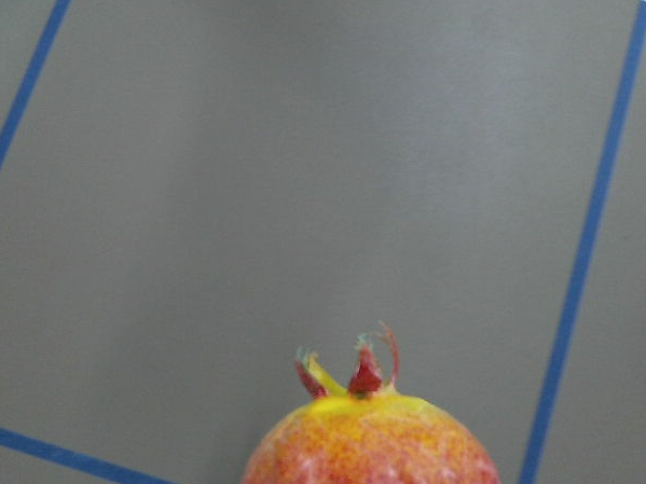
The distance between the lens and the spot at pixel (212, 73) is 339 mm.
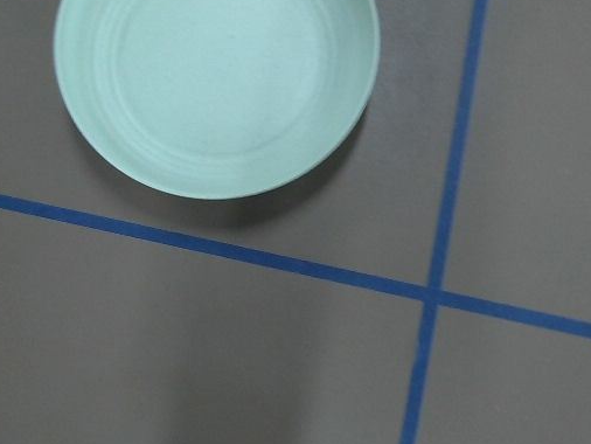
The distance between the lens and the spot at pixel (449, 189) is 389 mm.
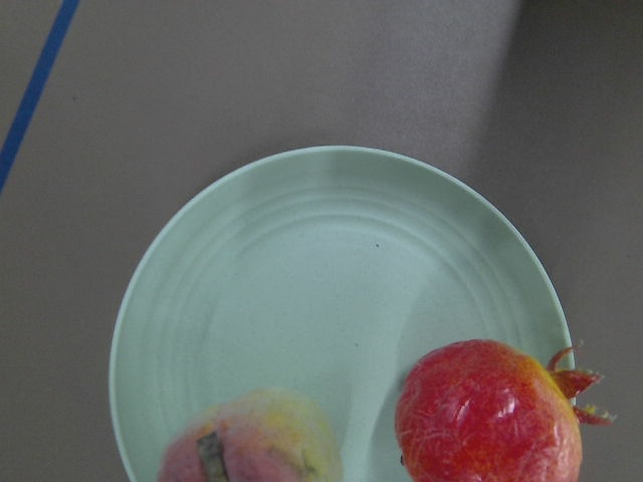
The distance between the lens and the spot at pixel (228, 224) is 251 mm.
